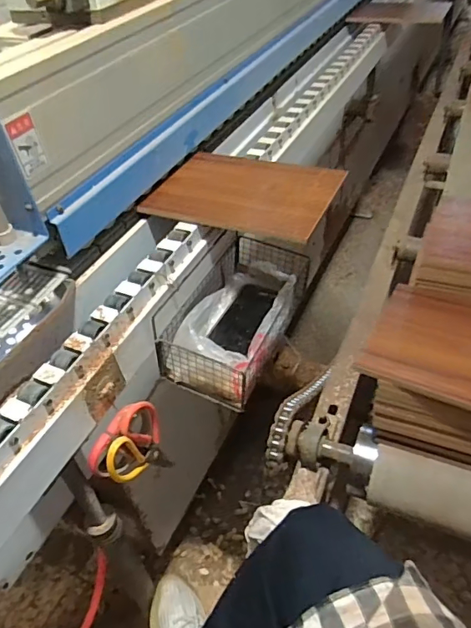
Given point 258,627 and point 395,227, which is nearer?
point 258,627

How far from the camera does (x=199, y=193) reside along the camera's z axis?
754mm

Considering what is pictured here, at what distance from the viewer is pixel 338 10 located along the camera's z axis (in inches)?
56.28

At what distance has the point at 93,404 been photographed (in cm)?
56.2

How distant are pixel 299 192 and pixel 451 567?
1.05 metres

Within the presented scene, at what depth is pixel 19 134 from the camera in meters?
0.52

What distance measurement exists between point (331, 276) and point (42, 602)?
1542 mm

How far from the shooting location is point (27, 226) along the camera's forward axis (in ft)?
1.94

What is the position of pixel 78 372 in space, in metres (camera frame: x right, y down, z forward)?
(-0.175, 0.065, 0.538)

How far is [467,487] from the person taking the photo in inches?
24.34

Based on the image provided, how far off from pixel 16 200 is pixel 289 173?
16.54 inches

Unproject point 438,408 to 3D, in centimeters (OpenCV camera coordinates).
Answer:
(25.3, 11.8, 59.8)

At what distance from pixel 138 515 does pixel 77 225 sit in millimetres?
633

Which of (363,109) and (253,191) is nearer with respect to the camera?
(253,191)

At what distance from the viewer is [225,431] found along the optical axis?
1313mm

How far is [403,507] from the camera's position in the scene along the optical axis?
64.2 centimetres

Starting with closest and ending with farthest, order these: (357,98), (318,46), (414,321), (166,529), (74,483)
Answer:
(74,483) → (414,321) → (166,529) → (318,46) → (357,98)

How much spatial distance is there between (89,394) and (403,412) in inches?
15.32

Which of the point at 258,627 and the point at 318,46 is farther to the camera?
the point at 318,46

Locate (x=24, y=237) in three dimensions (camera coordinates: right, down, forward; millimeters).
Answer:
(-262, -95, 597)

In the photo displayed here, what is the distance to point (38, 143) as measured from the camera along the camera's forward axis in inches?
21.46

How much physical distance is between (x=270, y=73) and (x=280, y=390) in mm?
951

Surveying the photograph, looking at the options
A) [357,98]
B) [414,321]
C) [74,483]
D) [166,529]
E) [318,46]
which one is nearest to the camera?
[74,483]
